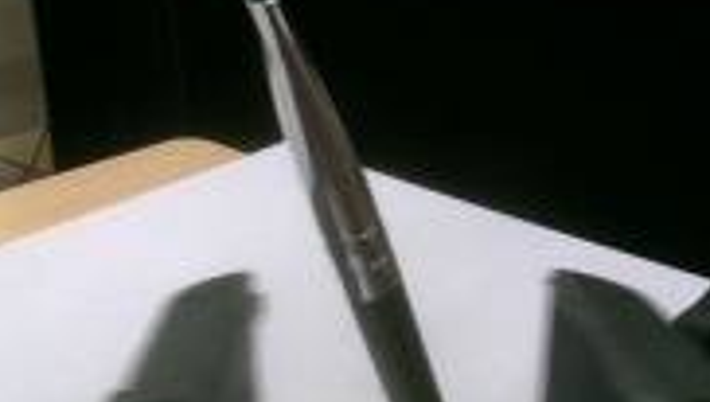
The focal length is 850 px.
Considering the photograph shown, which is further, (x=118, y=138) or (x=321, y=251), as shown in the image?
(x=118, y=138)

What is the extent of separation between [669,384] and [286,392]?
29.9 centimetres

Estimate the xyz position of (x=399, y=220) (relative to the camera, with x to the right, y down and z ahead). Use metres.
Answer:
(0.028, 0.014, 0.547)

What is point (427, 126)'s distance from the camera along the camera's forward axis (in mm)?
1186

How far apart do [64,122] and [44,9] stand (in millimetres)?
186

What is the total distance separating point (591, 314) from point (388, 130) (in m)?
1.148

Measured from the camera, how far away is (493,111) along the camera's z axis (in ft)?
3.636

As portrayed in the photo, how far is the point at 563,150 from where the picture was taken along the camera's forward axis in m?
1.055

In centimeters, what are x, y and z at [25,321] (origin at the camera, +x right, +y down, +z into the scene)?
(-15.6, 5.7, 39.0)

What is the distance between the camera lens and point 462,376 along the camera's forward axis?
1.281ft

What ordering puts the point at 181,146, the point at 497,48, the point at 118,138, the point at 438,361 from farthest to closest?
1. the point at 118,138
2. the point at 497,48
3. the point at 181,146
4. the point at 438,361

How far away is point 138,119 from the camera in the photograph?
1514mm

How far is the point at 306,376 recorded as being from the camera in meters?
0.376

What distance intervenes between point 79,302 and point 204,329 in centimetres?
34.4

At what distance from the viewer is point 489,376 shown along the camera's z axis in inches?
15.39

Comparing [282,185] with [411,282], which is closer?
[411,282]

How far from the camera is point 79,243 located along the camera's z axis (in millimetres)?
469
